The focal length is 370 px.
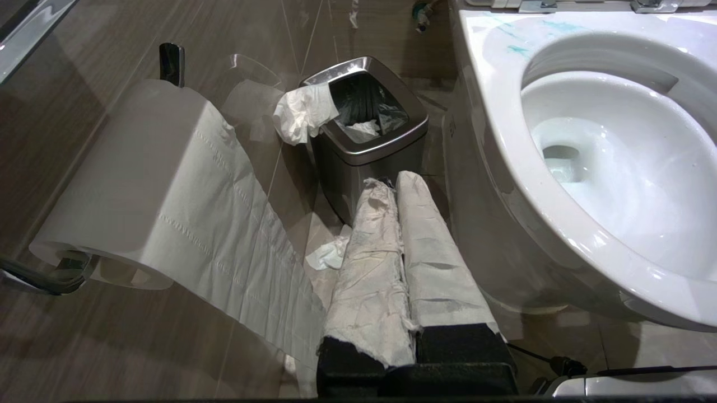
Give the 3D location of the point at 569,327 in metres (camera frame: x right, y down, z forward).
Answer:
(0.449, 0.256, 0.766)

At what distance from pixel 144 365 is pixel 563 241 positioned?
0.414 m

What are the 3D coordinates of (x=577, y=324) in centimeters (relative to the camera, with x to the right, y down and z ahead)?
(46.5, 25.1, 76.6)

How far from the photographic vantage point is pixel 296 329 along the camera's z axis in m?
0.415

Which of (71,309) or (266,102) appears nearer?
(71,309)

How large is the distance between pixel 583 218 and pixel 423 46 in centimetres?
82.4

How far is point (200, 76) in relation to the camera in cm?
38.3

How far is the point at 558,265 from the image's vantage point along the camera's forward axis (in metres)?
0.406

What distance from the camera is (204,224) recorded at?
215 mm

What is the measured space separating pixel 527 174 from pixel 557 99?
29.7 centimetres

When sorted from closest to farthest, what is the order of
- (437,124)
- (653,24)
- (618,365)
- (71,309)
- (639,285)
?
(71,309) < (639,285) < (653,24) < (618,365) < (437,124)

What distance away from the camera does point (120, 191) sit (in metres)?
0.178

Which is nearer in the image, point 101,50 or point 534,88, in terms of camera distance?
point 101,50

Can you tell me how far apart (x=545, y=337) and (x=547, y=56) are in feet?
1.795

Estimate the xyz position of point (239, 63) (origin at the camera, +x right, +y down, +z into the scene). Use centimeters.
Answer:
(-14.9, -18.2, 47.3)

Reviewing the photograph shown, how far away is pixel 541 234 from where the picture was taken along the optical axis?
40.5cm

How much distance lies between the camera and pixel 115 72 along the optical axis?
0.889 feet

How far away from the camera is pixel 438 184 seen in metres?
0.930

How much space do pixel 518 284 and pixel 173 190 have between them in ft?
2.172

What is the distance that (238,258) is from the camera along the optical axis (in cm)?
26.3

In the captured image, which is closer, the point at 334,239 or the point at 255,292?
the point at 255,292

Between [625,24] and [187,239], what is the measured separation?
689 mm

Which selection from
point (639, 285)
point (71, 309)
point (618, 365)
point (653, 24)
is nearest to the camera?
point (71, 309)
